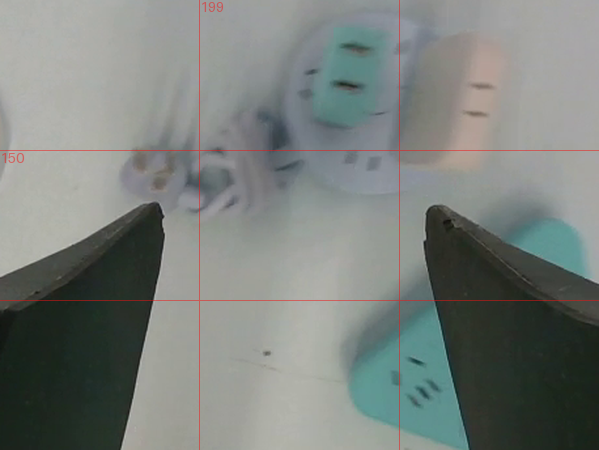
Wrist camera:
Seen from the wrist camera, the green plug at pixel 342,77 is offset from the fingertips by 2 cm to the right.
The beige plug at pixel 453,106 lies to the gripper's right.
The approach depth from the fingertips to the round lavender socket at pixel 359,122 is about 10 cm.
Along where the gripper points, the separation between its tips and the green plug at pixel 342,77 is 11 cm.
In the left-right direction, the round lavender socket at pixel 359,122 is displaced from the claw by 3 cm to the right.
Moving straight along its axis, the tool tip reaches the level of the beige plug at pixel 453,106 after 9 cm.
